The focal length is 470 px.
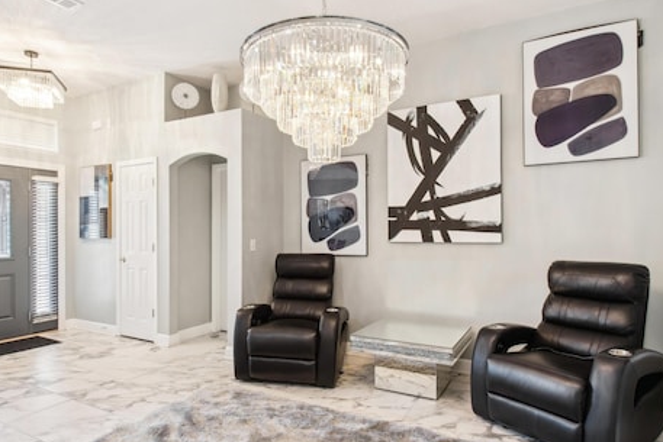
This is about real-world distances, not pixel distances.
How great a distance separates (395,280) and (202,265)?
7.79 feet

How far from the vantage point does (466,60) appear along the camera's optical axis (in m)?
4.14

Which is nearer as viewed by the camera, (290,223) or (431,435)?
(431,435)

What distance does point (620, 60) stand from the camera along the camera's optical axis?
11.6ft

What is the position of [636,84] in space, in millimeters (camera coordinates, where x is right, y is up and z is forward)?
(2192, 979, 3480)

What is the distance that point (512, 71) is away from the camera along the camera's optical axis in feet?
13.0

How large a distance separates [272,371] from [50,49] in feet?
11.8

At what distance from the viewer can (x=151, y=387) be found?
12.1 feet

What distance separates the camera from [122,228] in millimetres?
5355

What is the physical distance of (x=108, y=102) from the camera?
550cm

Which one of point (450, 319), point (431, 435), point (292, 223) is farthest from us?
point (292, 223)

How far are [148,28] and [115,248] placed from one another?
260 cm

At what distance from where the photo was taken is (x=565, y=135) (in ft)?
12.2

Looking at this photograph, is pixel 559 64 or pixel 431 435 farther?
pixel 559 64

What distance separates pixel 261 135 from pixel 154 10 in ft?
4.89

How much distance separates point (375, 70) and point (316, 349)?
217cm

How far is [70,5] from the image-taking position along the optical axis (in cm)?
358

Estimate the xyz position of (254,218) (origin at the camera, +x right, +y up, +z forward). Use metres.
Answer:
(-0.76, 0.03, 4.63)

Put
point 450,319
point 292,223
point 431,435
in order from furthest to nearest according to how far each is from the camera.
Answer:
point 292,223 > point 450,319 > point 431,435

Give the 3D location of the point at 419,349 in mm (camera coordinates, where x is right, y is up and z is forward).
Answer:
(649, -951, 3460)

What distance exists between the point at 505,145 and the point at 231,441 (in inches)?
120

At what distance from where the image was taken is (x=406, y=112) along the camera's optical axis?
4348 mm
